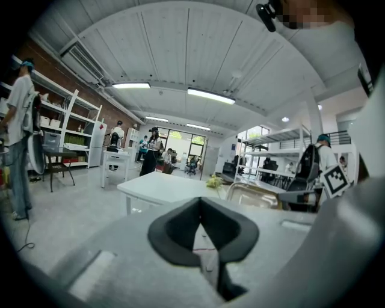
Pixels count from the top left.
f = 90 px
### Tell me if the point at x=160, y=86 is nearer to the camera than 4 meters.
Yes.

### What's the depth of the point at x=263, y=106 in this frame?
2.17 meters.

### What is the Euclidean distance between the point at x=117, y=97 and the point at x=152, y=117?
1.85 meters.

